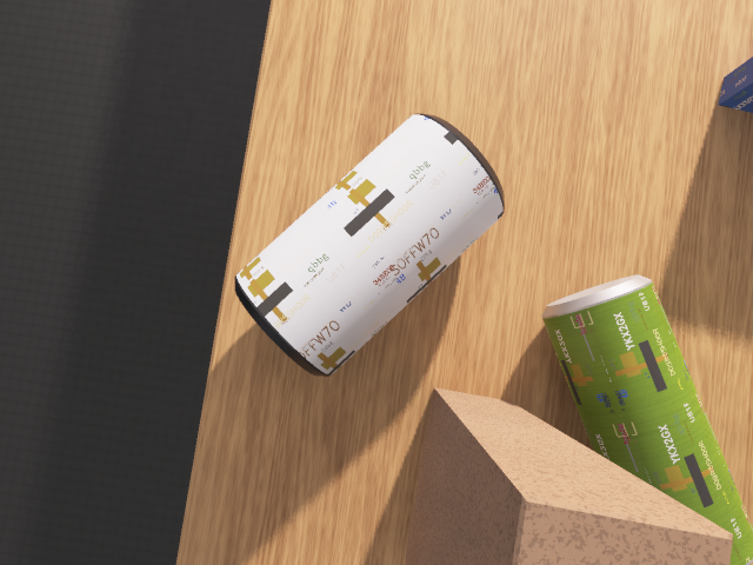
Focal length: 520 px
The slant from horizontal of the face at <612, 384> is 36°.
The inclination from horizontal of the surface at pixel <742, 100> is 90°.
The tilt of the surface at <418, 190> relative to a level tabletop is 1°.
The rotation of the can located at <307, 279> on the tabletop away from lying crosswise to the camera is 43°.
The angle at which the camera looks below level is 85°.
